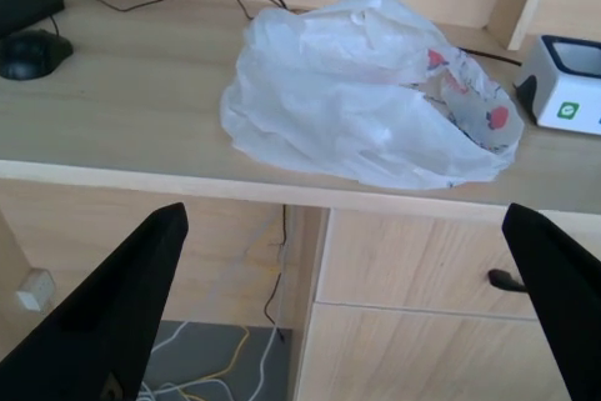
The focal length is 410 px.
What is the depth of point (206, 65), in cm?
49.8
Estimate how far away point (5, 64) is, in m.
0.423
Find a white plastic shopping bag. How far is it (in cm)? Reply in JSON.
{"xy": [344, 101], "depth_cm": 26.5}
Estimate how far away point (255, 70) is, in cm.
33.0
